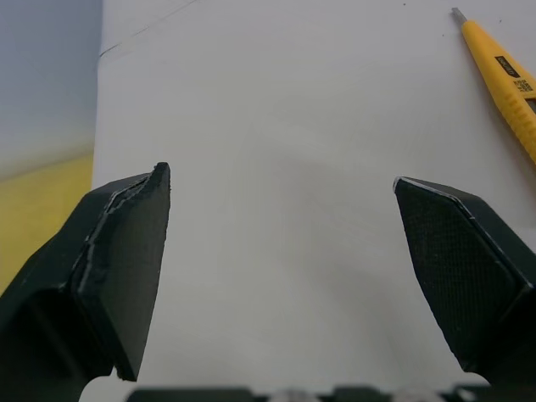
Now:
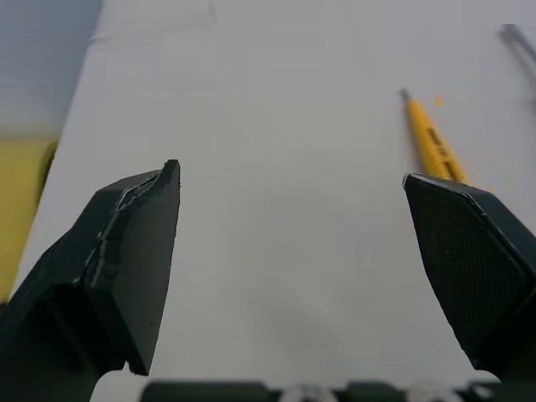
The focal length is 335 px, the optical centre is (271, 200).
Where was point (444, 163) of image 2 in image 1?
[528, 100]
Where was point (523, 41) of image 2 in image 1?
out of view
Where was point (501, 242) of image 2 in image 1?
on the gripper
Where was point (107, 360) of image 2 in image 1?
on the gripper
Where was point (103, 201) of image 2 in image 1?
on the gripper
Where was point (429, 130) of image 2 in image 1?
[498, 58]
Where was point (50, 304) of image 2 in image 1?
on the gripper
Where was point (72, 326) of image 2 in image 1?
on the gripper
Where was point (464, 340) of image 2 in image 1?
on the gripper
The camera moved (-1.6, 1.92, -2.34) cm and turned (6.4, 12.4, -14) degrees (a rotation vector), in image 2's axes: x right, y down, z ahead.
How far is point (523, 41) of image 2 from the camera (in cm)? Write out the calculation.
Match in image 1: out of view, so can't triangulate
Depth: about 27.7 cm
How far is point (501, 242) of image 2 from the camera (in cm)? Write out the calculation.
Match in image 1: it moves with the camera, so can't triangulate
Depth: about 6.1 cm
